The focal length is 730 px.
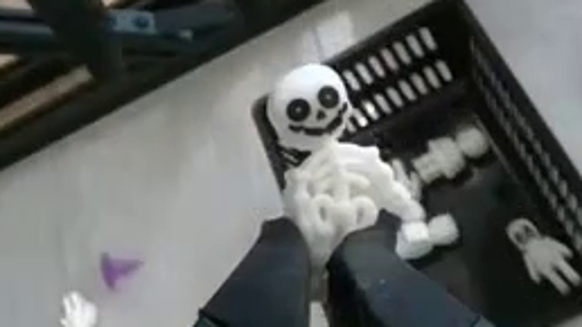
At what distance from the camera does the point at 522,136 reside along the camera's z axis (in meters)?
0.32

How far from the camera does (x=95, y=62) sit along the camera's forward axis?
125 millimetres

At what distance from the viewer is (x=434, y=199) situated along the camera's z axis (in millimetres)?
352

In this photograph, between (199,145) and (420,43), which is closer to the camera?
(420,43)

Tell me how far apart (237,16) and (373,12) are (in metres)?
0.08

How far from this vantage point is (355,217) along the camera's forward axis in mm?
104

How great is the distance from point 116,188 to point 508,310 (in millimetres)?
242

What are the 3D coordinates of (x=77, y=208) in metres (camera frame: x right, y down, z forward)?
(-0.133, 0.028, 0.454)

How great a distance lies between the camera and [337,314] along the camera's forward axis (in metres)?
0.10

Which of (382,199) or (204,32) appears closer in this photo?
(382,199)

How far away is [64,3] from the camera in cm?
12.0

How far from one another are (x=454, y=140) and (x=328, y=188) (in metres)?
0.26

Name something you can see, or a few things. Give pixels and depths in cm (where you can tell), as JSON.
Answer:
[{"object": "small white skeleton", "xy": [330, 172], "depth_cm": 10.6}, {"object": "skull", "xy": [312, 98]}, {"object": "black tray", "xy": [571, 226]}]

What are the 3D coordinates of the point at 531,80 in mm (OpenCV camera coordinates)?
(118, -41, 365)

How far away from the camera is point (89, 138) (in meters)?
0.47

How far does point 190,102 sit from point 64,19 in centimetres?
33.2

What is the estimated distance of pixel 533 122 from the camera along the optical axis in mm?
296

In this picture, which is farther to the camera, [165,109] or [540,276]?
[165,109]
